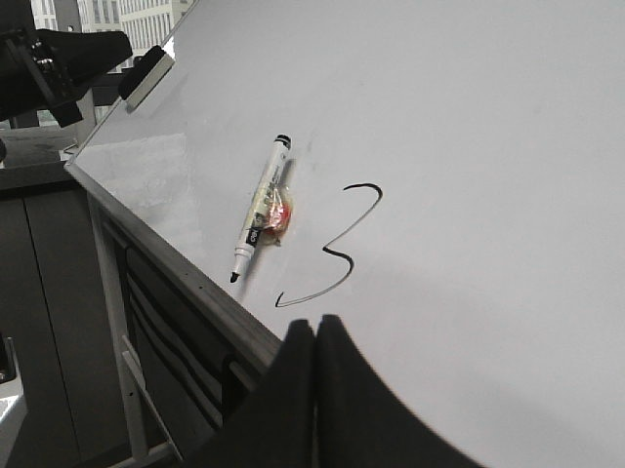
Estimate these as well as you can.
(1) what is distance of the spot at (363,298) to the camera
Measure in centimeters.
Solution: 29.6
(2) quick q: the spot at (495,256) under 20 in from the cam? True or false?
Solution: True
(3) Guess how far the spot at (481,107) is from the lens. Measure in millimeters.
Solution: 321
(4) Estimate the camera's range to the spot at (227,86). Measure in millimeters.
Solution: 615
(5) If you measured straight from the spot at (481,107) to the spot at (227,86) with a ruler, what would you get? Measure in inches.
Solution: 15.1
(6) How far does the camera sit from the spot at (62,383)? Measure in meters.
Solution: 1.090
